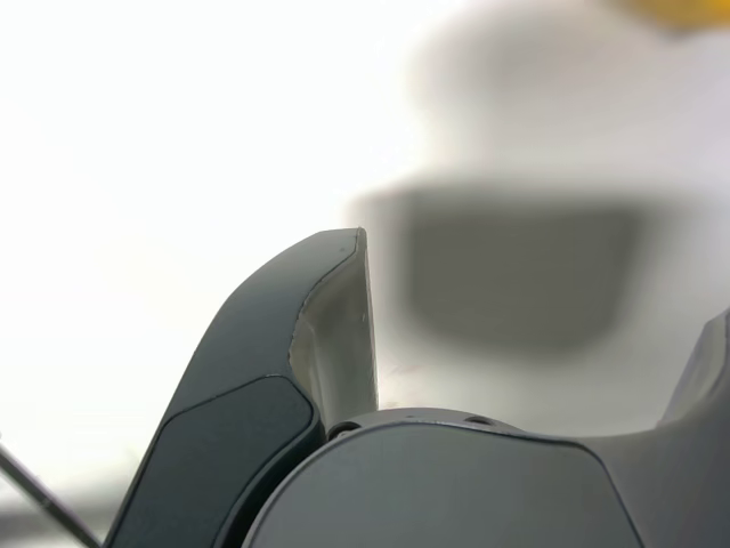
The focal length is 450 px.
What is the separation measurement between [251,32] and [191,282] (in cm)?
11.6

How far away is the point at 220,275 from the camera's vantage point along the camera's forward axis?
0.701 ft

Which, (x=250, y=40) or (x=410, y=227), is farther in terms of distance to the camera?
(x=410, y=227)

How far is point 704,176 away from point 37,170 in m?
0.275

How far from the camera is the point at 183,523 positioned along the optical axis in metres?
0.057

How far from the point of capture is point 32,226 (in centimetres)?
20.9

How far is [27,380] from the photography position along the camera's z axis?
0.265 m

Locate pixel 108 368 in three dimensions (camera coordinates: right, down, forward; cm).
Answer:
(-14.4, 5.3, 25.3)

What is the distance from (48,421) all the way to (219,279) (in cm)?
17.5

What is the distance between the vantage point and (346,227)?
0.193m

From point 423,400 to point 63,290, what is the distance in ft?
0.648

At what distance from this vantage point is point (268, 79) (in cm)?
16.6

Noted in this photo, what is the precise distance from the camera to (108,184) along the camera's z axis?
19.4 cm

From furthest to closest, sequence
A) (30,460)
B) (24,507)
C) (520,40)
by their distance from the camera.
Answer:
(24,507) → (30,460) → (520,40)

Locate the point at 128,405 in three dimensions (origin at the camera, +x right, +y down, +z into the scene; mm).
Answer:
(-141, 79, 268)

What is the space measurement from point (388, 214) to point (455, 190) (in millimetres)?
29

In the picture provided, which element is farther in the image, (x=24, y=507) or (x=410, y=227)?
(x=24, y=507)

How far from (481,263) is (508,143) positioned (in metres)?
0.053

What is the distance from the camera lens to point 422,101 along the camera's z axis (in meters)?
0.165

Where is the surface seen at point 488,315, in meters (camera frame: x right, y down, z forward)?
(0.060, 0.019, 0.210)

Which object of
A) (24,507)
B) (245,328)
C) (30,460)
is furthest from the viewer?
(24,507)

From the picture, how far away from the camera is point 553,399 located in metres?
0.233

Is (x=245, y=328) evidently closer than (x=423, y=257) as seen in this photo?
Yes
